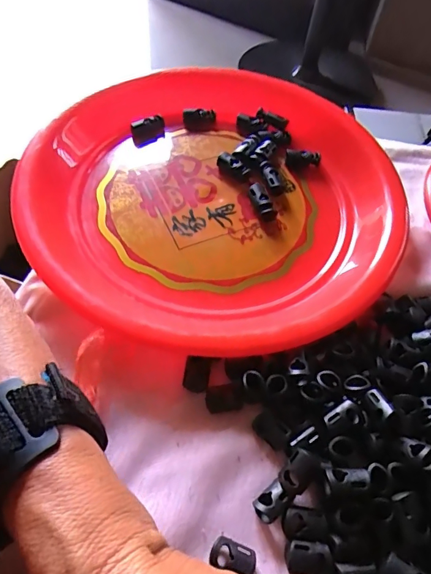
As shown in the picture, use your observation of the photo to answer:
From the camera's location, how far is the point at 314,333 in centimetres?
24.1

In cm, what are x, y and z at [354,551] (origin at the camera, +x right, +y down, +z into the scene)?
(6.3, 11.9, 19.6)

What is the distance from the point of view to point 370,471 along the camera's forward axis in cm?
20.9

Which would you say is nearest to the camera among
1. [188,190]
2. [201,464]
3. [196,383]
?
[201,464]

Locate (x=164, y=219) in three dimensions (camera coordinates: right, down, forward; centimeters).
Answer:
(-3.6, -4.7, 30.7)

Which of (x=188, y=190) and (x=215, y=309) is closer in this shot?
(x=215, y=309)

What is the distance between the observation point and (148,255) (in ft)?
0.950

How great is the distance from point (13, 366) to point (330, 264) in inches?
8.00

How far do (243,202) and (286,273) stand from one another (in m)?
0.063

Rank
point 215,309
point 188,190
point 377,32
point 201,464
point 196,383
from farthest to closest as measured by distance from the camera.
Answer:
point 377,32 → point 188,190 → point 215,309 → point 196,383 → point 201,464

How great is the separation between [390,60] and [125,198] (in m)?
1.332

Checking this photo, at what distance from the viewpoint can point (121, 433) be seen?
22.7cm

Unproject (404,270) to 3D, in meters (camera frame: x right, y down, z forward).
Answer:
(0.125, -0.011, 0.289)

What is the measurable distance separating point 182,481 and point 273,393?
6.3 cm

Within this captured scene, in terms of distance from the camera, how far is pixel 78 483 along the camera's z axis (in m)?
0.154

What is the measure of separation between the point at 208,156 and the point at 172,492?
0.242 m

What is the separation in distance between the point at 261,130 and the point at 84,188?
14.8cm

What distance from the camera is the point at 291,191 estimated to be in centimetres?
32.8

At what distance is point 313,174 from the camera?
0.342 meters

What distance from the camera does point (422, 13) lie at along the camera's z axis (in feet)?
3.997

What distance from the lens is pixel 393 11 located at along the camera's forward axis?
122.2 centimetres

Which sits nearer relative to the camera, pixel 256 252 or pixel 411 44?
pixel 256 252
